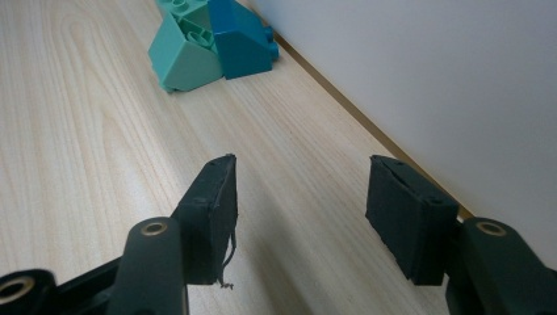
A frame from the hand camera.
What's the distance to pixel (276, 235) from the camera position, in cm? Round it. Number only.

12

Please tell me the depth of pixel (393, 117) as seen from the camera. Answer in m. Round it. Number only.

0.12

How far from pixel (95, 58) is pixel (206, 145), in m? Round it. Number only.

0.11

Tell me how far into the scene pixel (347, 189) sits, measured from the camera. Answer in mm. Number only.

132

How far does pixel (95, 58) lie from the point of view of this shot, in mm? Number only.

190

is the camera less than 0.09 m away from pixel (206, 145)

Nope

